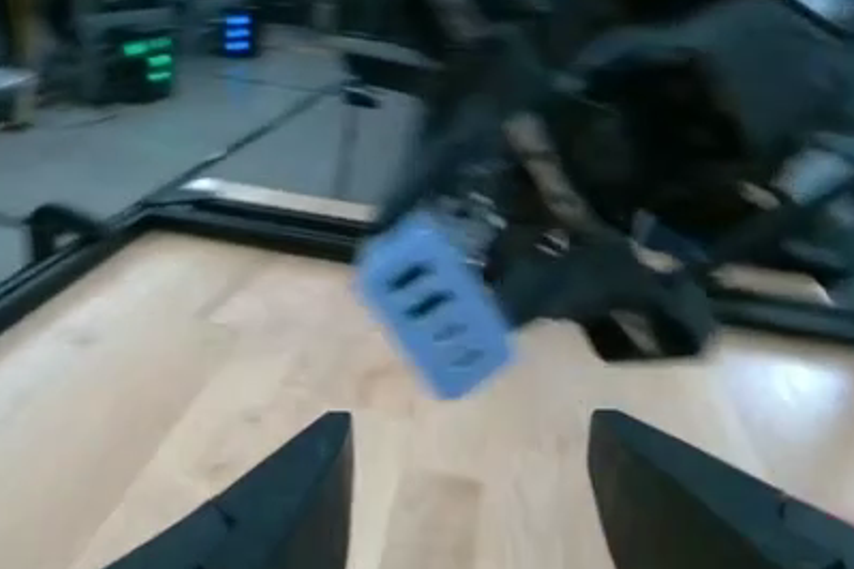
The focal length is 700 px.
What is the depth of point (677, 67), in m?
0.229
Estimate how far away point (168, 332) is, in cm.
51.5
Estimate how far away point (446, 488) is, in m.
0.400
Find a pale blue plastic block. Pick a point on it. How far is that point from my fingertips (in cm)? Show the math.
Where the fingertips would meet: at (468, 434), depth ≈ 11.0 cm
Pale blue plastic block: at (420, 285), depth ≈ 18.7 cm
Forward = object depth − fingertip depth = 18.7 − 11.0 = 7.7 cm
Right of the fingertips ≈ -0.6 cm
Down from the fingertips ≈ -2.6 cm
Distance = √(forward² + right² + down²) = √(7.7² + (-0.6)² + (-2.6)²) = 8.1 cm
